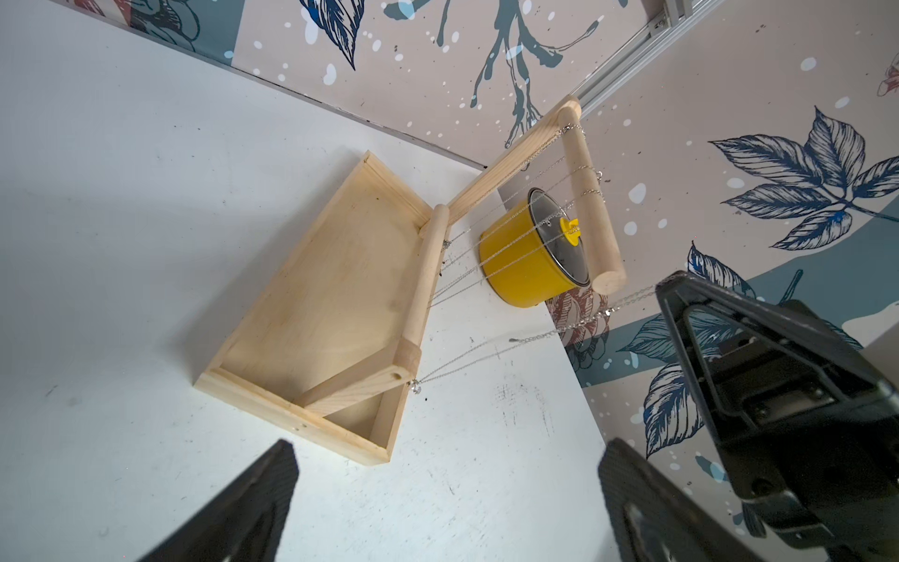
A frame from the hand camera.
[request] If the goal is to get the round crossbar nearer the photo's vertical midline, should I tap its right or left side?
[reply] right
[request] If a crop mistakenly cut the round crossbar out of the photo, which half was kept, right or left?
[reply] left
